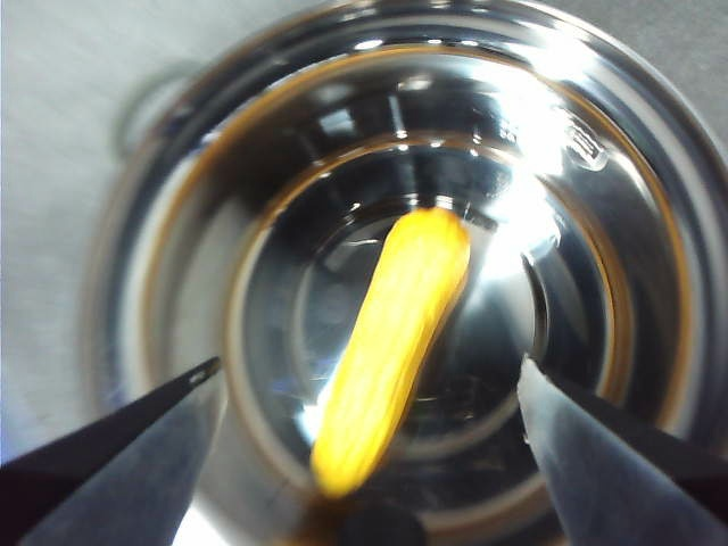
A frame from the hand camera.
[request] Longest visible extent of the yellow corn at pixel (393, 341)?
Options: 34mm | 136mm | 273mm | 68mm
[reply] 136mm
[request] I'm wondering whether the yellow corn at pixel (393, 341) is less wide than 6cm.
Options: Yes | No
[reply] Yes
